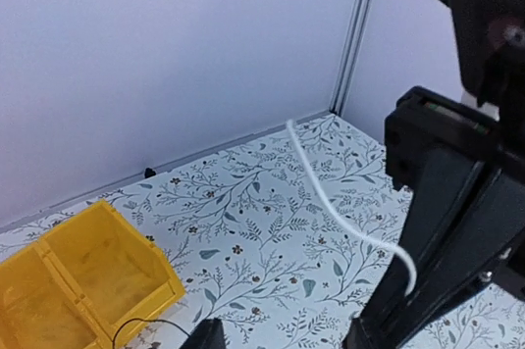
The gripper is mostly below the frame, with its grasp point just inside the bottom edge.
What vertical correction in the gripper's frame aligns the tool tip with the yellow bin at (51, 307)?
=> It's 24.3 cm down.
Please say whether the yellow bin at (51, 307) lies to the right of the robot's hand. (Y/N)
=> N
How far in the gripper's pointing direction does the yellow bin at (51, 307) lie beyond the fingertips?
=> Around 17.3 cm forward.
